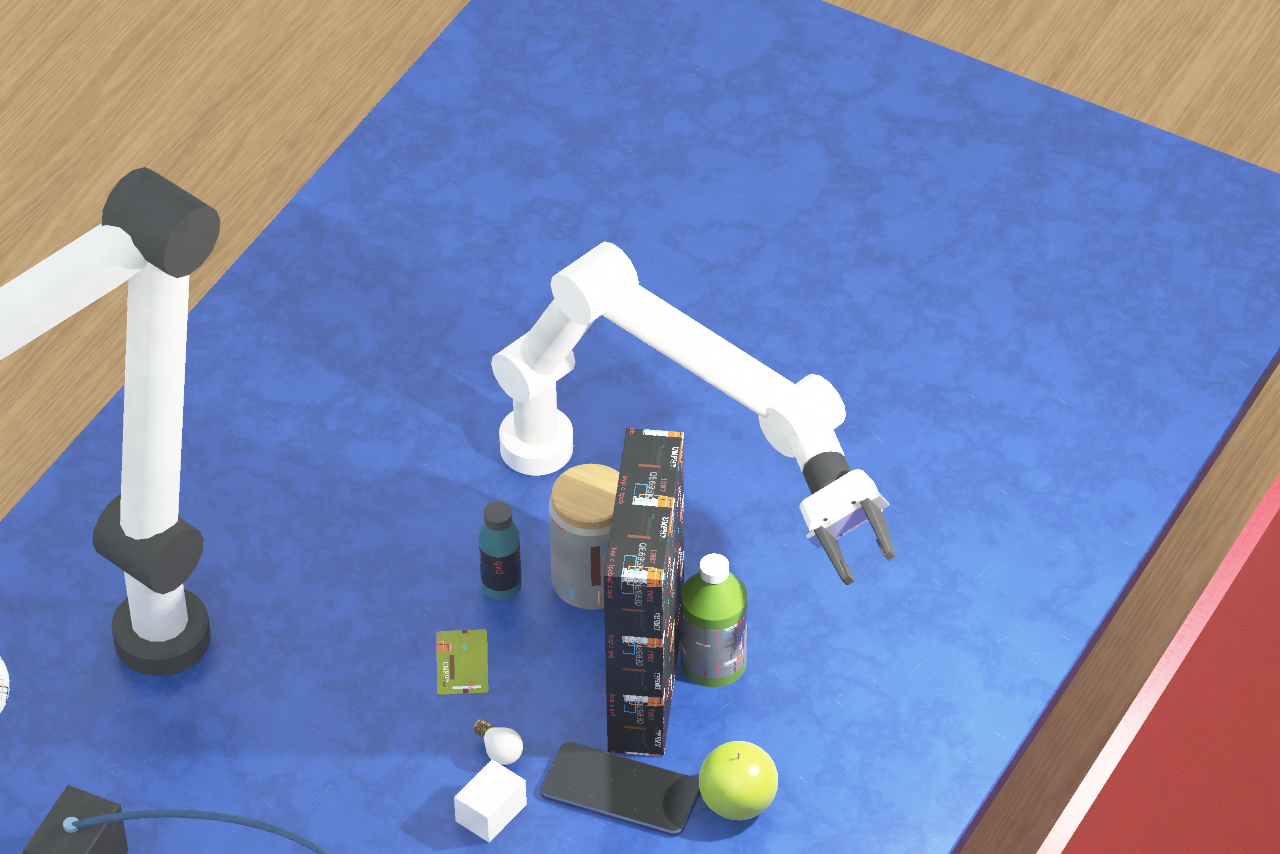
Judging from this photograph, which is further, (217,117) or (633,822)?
(217,117)

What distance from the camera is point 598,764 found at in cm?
430.0

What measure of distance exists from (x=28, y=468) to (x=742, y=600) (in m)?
1.56

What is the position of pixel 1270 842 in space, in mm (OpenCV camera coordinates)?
(747, 492, 4922)

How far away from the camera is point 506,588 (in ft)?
14.59

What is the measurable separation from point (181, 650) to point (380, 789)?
10.59 inches

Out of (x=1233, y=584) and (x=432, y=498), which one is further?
(x=432, y=498)

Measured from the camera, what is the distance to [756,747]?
424.0 cm

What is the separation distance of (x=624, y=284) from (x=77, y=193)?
1807mm

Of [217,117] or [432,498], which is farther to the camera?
[217,117]

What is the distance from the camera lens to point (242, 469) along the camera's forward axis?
4.59 metres

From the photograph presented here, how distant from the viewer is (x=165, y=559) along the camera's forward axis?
426.8cm

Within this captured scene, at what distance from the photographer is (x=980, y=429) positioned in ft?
15.16

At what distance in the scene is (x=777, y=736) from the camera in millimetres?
4333

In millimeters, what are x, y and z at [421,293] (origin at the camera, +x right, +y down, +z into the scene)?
(-251, -153, 4768)

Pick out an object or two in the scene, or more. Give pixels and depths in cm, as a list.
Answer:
- phone [621, 788]: 427.9 cm
- box [490, 800]: 422.7 cm

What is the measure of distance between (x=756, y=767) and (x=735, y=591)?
7.69 inches

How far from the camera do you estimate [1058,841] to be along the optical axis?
3967 mm
